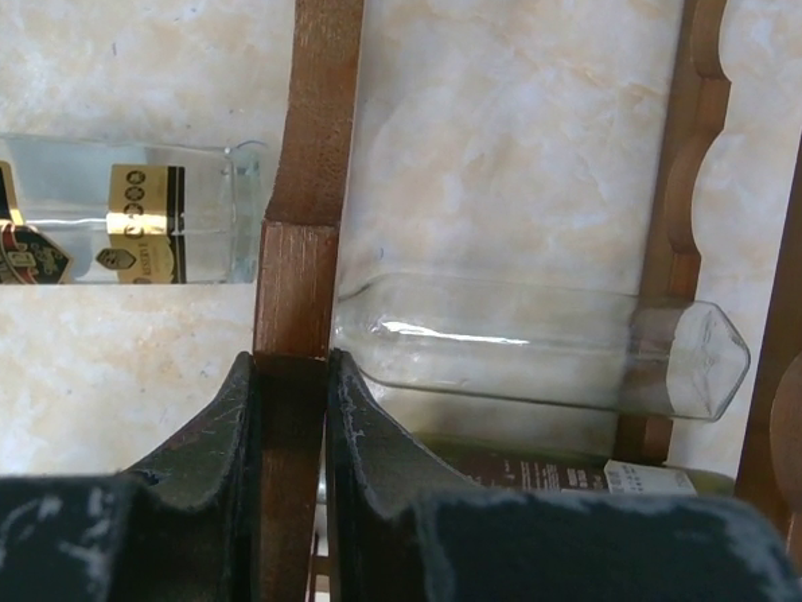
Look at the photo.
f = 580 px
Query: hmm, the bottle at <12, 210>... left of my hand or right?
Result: left
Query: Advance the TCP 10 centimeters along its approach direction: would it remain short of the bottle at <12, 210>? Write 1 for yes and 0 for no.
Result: 1
